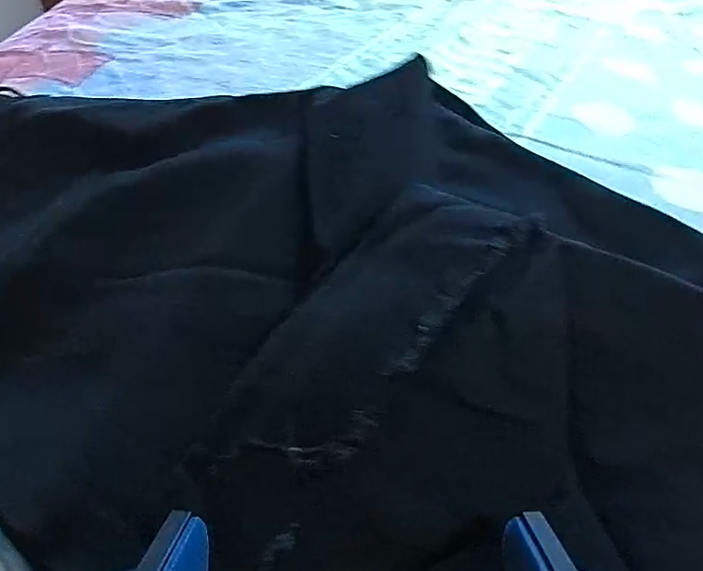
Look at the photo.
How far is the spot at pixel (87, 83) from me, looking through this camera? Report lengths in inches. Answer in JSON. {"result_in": 14.6}
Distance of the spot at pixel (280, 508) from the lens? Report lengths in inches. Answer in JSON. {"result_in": 4.8}
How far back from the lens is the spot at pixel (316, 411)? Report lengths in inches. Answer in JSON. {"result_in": 5.1}
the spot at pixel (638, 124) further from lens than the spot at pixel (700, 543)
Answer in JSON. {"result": true}
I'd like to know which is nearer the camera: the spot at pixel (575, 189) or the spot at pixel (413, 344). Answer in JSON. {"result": "spot at pixel (413, 344)"}
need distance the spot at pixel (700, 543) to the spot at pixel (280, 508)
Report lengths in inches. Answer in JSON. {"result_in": 3.9}
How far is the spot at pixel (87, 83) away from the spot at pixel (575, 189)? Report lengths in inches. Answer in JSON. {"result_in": 13.9}
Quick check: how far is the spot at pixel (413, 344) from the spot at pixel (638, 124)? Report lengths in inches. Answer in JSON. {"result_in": 6.8}
